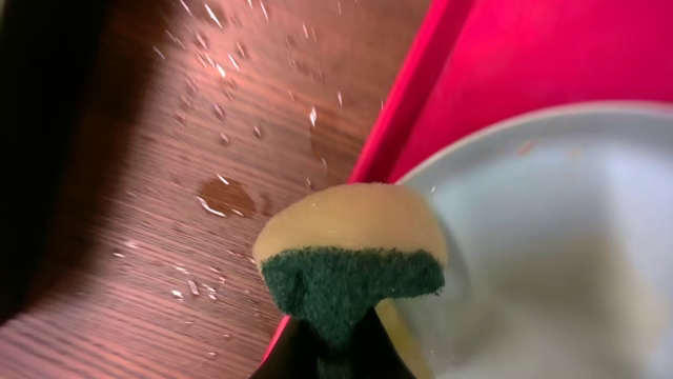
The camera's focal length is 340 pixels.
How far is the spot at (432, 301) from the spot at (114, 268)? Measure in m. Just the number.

0.132

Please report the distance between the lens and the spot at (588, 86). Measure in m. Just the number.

0.121

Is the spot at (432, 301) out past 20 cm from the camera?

no

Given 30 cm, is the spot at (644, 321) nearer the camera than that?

yes

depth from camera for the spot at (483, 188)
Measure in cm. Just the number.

12.2

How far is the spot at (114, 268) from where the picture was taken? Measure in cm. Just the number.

14.3

